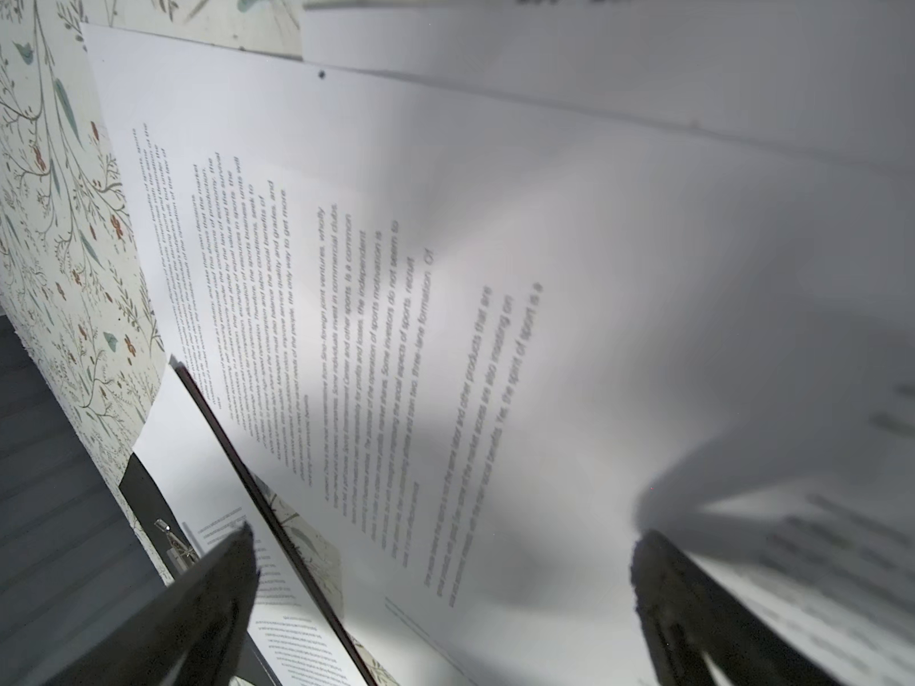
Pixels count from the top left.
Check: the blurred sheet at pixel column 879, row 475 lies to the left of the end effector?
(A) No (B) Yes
(A)
